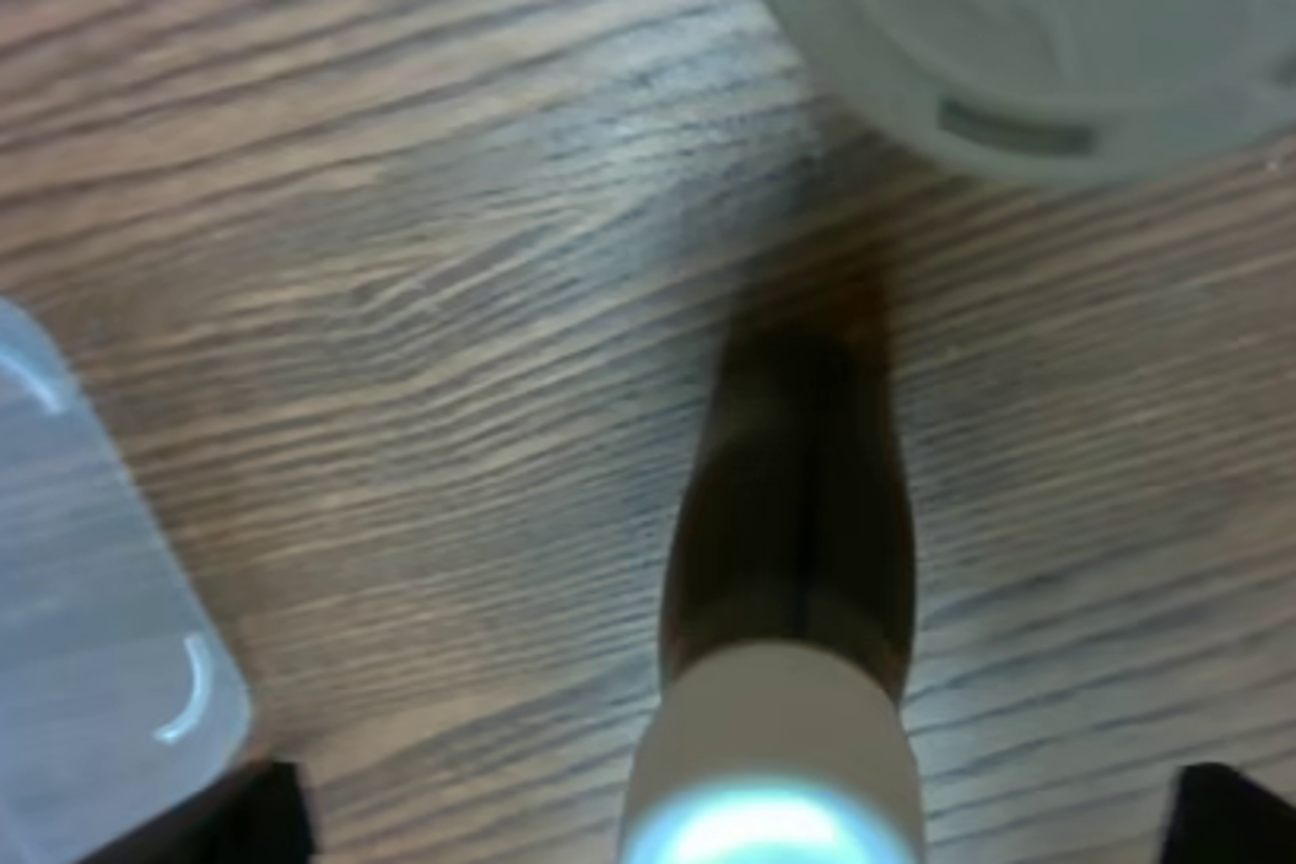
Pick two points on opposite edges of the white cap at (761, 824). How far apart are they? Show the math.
Real size ≈ 2.7 cm
Edge pixels: (624, 824), (919, 824)
Size in the image = 919 - 624 = 295 px
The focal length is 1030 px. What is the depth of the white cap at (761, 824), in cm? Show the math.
Depth = focal length × real size / size in the image = 1030 × 2.7 / 295 = 9.4 cm
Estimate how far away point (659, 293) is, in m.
0.19
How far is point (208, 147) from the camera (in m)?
0.19
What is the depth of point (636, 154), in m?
0.18
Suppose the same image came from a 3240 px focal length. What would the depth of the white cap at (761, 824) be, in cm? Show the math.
Depth = focal length × real size / size in the image = 3240 × 2.7 / 295 = 29.7 cm
